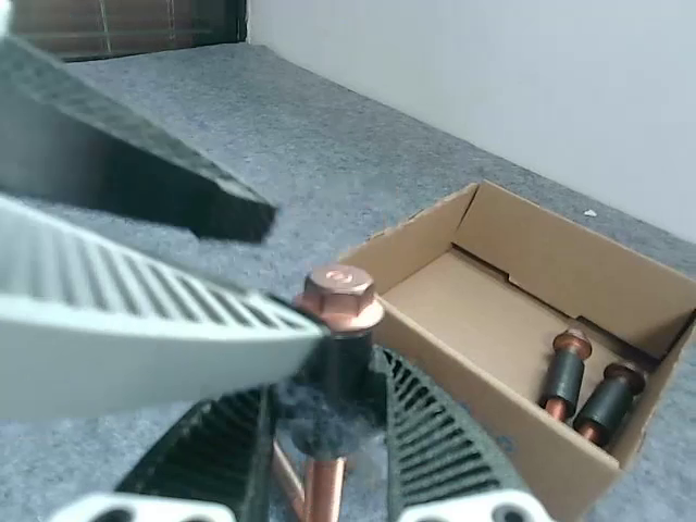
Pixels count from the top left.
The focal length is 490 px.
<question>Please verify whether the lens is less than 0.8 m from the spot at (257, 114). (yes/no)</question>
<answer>yes</answer>
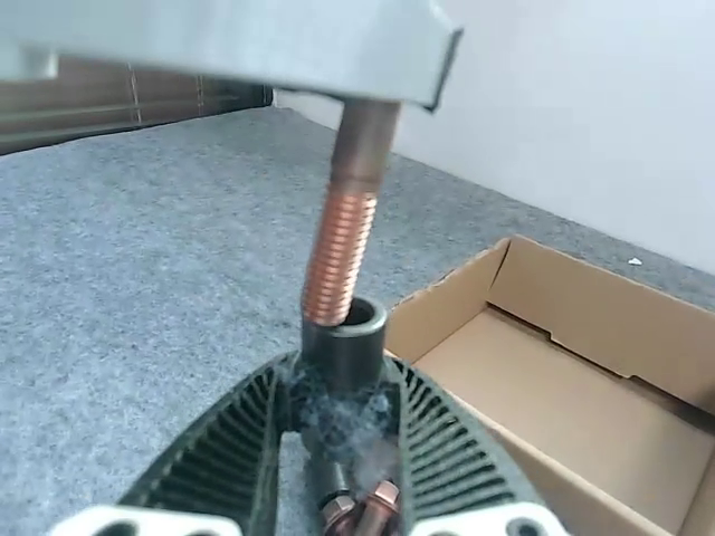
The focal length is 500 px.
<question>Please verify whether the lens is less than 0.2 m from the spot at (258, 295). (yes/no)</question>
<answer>no</answer>
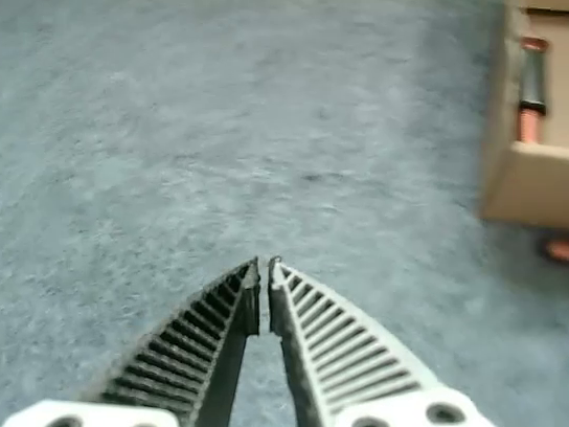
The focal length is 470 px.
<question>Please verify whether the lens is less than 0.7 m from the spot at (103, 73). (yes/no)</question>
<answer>yes</answer>
